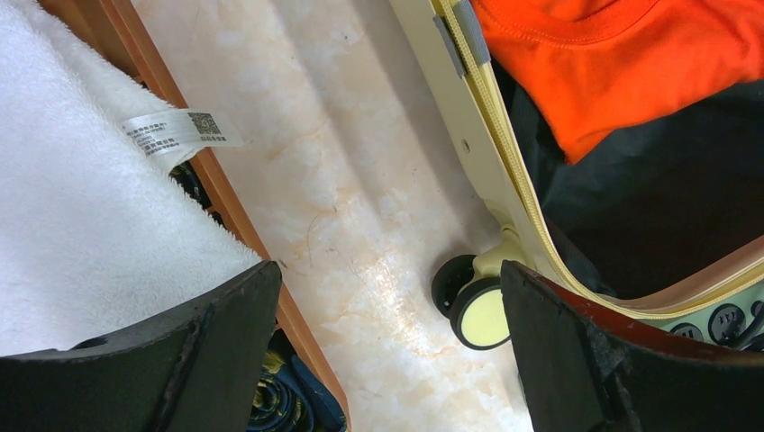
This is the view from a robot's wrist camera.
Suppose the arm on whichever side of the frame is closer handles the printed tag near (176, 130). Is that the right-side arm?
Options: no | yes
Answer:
no
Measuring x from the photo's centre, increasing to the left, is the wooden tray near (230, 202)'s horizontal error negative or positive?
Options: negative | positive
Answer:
positive
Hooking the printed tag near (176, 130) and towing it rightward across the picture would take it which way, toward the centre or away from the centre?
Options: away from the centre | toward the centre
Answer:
toward the centre
